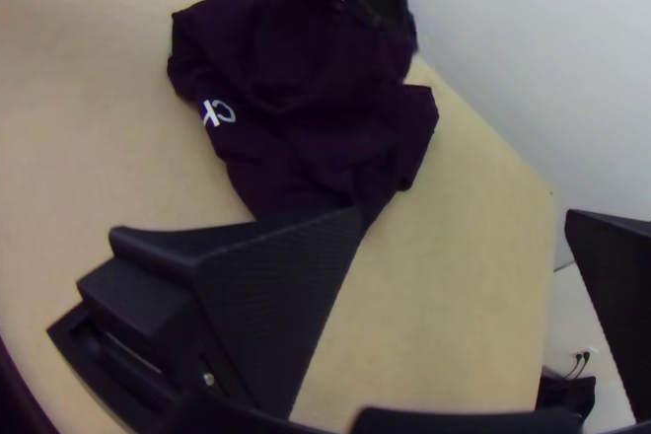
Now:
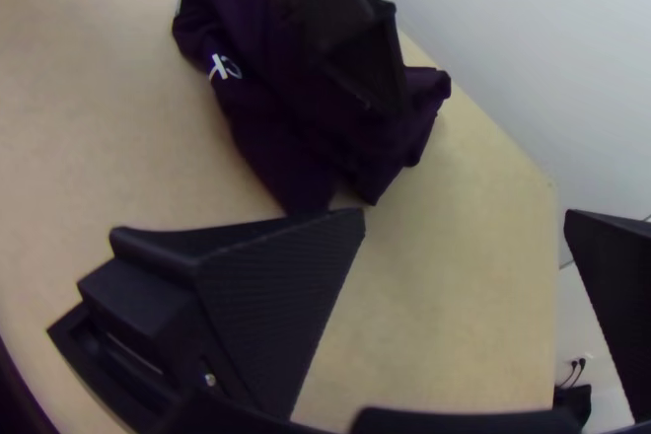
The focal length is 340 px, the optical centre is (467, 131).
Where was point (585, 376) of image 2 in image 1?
[589, 368]
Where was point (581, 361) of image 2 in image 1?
[585, 354]
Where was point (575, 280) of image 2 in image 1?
[576, 279]
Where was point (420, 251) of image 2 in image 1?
[410, 273]
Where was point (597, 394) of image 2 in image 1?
[600, 386]
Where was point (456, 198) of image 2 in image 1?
[449, 217]
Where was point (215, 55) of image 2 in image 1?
[206, 102]
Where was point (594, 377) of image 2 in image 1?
[597, 370]
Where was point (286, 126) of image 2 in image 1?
[278, 167]
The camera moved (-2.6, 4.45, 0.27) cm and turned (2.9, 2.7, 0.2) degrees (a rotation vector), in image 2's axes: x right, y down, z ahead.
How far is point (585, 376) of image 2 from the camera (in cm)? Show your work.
Match in image 1: (589, 368)
Lens distortion: too large to triangulate
Depth by eye ≈ 115.4 cm
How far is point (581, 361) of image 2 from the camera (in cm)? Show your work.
Match in image 1: (585, 354)
Lens distortion: too large to triangulate
Depth by eye ≈ 109.2 cm
